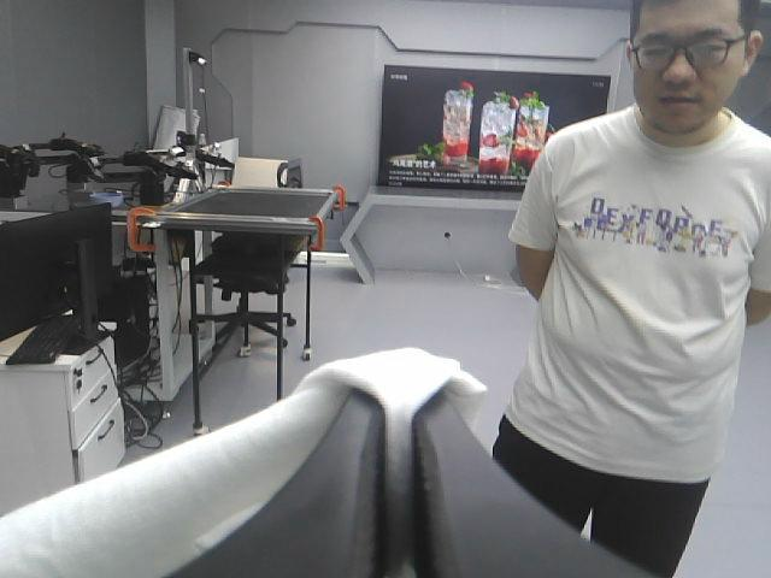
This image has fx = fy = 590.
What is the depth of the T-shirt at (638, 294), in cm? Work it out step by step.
Real size ≈ 62.4 cm
Edges: (635, 476), (642, 133)
Apparent size = √((642 − 635)² + (476 − 133)²) = 343 px
Distance = focal length × real size / apparent size = 590 × 62.4 / 343 = 107.3 cm
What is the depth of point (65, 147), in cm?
279.7
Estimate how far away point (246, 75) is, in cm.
508.7
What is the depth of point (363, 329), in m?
3.970
